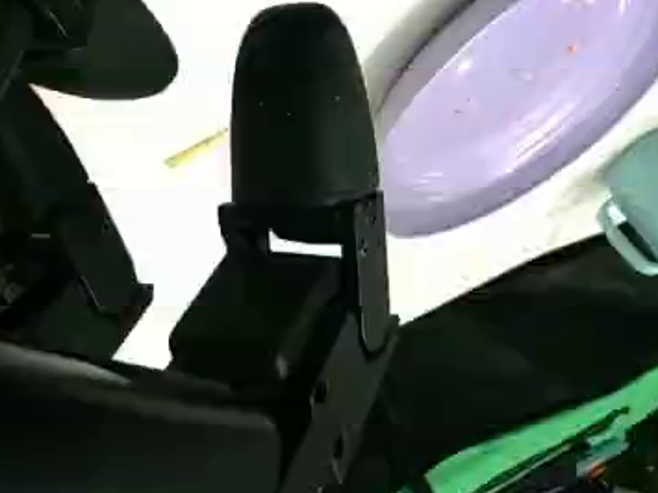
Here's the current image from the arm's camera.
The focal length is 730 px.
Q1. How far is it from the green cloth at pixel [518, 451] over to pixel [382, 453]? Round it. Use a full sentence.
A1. In the real scene, the green cloth at pixel [518, 451] and pixel [382, 453] are separated by 23 centimeters, point to point.

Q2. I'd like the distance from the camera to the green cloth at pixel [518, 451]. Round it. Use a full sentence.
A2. The camera sees the green cloth at pixel [518, 451] at a depth of 105 centimeters.

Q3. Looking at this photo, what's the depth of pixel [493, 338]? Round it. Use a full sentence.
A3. The estimated depth of pixel [493, 338] from the camera is 102 centimeters.

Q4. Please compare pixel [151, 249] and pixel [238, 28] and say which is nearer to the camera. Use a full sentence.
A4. Of pixel [238, 28] and pixel [151, 249], the one nearer the lens is pixel [238, 28].

